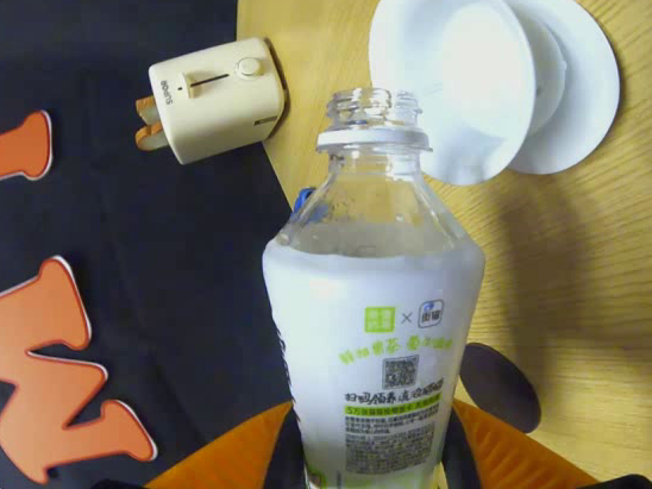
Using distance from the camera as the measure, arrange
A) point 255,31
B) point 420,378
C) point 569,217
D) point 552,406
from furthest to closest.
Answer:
point 255,31 → point 552,406 → point 569,217 → point 420,378

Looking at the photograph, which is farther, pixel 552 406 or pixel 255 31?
pixel 255 31

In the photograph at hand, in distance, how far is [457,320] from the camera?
3.04 inches

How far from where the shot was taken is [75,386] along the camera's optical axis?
410mm

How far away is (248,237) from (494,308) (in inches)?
16.30

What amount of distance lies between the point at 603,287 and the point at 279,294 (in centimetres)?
14.0

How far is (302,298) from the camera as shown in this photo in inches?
2.99

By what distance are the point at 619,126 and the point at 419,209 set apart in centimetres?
9.3

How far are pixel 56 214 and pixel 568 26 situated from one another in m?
0.601

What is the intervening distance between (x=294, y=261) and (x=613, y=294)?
0.140 m

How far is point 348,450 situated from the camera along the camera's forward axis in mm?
83

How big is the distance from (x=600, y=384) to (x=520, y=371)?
0.065m

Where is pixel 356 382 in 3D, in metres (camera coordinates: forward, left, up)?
(0.076, -0.006, -0.033)

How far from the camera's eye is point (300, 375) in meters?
0.085

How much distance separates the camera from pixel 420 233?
3.05 inches

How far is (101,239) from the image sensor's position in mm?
475

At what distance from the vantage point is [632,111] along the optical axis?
0.091 meters

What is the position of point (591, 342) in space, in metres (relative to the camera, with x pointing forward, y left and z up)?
(0.146, -0.128, -0.054)

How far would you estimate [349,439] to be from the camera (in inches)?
3.23

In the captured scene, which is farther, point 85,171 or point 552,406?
point 85,171

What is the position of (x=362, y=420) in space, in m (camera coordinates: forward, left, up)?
(0.079, -0.007, -0.046)

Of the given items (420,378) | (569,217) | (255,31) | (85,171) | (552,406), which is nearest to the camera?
(420,378)

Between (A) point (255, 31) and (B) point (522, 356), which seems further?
(A) point (255, 31)
